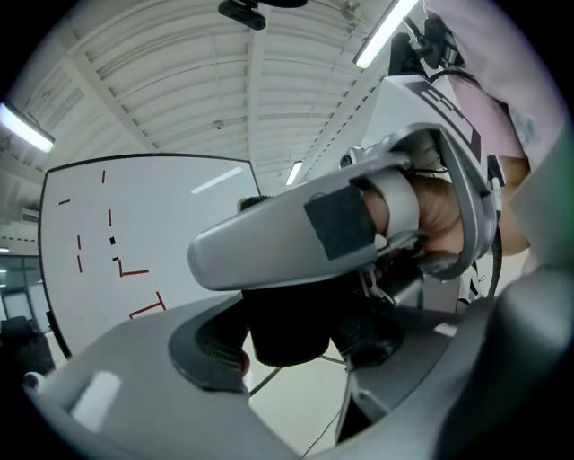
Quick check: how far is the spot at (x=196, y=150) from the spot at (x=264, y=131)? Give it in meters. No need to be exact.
approx. 1.23 m

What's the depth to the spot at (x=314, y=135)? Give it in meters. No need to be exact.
approx. 2.65 m

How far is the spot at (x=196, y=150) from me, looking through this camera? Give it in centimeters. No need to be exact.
approx. 190 cm

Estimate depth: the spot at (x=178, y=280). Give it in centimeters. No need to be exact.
approx. 44 cm

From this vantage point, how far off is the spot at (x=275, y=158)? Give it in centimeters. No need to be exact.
approx. 317 cm

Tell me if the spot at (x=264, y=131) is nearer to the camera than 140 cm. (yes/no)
no

